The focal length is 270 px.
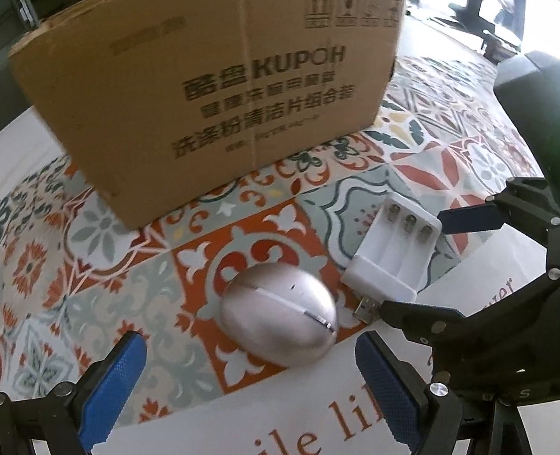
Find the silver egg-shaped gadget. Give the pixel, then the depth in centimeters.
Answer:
[280, 316], 12.2 centimeters

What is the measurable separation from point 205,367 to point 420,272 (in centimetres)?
14.1

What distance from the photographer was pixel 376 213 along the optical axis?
0.556 ft

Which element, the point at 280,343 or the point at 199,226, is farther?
the point at 199,226

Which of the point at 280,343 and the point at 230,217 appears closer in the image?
the point at 280,343

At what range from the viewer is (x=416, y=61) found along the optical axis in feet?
1.15

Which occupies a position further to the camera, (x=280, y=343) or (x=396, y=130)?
(x=396, y=130)

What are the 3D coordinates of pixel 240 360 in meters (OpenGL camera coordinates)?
(-0.021, -0.073, -0.136)

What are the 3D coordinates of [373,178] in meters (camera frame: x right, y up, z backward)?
(0.074, 0.040, -0.204)

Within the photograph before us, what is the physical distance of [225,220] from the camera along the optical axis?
18.2cm

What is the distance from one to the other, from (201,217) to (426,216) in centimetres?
15.4

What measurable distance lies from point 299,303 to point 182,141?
0.351 ft

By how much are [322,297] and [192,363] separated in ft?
0.27

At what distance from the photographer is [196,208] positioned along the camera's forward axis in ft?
0.61

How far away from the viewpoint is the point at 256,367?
134 millimetres

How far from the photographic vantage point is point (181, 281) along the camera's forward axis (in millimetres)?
159

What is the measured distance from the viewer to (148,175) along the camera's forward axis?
5.67 inches

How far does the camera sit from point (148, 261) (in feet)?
0.54
